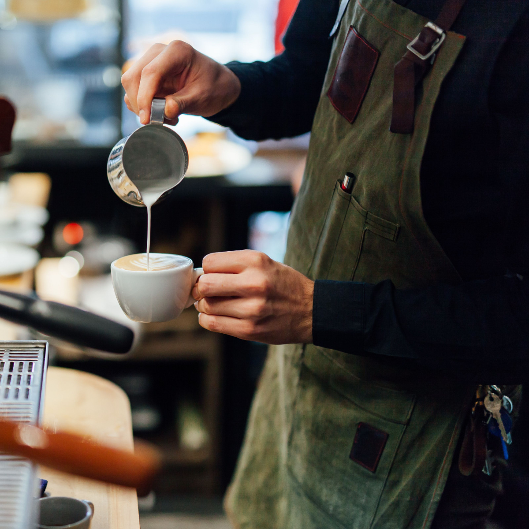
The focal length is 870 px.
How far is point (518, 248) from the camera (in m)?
0.994
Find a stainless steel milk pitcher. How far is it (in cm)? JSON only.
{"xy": [147, 159], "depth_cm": 105.6}
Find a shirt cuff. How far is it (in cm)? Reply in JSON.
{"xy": [339, 314], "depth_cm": 98.4}
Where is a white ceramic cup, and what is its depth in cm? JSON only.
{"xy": [155, 289], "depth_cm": 98.1}
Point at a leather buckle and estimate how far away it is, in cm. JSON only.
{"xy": [434, 44], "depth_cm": 96.0}
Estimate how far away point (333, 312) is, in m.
0.984
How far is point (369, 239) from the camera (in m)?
1.053
